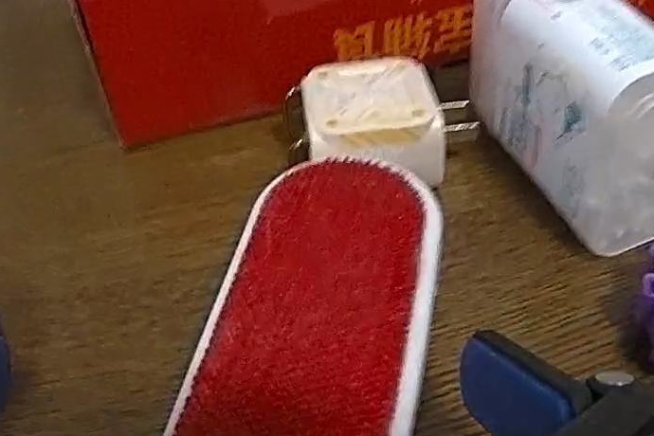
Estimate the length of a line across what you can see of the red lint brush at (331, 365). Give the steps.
Physical span: about 5.4 cm
Edge pixels: (203, 333), (421, 388)
Span in pixels = sqrt((421 - 203)^2 + (388 - 333)^2) = 225 px
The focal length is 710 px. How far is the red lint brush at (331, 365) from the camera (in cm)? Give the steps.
Depth = focal length * physical span / span in pixels = 710 * 5.4 / 225 = 17.0 cm
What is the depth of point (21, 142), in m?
0.29
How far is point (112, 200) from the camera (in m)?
0.26
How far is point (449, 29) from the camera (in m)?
0.27
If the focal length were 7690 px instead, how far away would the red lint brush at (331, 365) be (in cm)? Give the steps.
Depth = focal length * physical span / span in pixels = 7690 * 5.4 / 225 = 184.6 cm
